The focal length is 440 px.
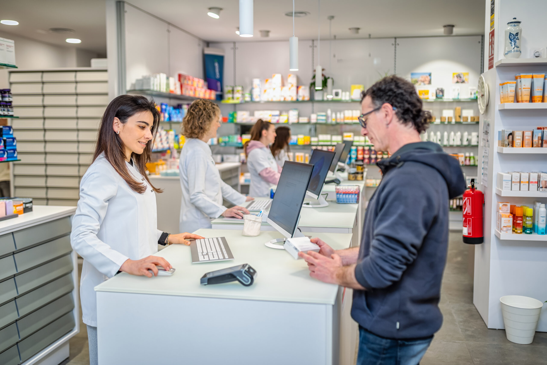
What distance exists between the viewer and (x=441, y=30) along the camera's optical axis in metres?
6.95

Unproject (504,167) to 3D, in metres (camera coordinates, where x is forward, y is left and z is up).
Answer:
(3.45, -1.82, 0.12)

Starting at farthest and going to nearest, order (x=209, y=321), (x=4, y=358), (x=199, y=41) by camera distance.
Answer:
(x=199, y=41), (x=4, y=358), (x=209, y=321)

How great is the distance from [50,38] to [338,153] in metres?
5.54

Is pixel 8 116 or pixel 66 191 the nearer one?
pixel 8 116

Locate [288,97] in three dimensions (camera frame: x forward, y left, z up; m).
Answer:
(7.55, -0.26, 1.46)

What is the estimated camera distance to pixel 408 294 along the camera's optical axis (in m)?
1.37

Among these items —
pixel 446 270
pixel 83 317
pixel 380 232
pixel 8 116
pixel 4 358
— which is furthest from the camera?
pixel 446 270

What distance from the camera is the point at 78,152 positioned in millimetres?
5473

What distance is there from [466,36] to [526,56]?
14.4ft

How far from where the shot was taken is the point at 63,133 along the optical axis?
549cm

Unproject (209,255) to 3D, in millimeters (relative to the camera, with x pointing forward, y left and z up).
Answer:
(2041, 298, -341)

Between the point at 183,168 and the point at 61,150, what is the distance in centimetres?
296

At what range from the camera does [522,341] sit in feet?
10.8

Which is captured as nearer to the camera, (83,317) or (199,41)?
(83,317)

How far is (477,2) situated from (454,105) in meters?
2.27

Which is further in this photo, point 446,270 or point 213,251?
point 446,270

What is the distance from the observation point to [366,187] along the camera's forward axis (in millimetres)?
7586

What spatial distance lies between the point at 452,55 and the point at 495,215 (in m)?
4.79

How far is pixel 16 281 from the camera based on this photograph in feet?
8.46

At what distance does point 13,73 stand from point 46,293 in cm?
392

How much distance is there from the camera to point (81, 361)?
304 centimetres

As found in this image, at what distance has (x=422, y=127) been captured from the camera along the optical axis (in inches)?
58.7
